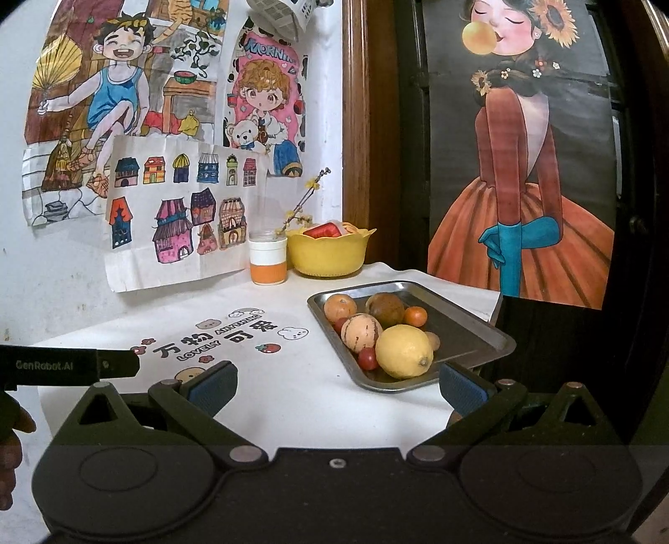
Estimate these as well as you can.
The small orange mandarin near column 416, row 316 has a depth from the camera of 0.42 m.
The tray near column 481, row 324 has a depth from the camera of 0.39 m.
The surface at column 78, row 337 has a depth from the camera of 0.34 m.
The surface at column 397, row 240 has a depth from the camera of 0.98 m.
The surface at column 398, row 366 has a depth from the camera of 0.29 m.
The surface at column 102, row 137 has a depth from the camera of 0.34 m.
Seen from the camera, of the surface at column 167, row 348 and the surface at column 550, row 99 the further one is the surface at column 550, row 99.
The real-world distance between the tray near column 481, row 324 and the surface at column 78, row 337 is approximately 0.58 m.
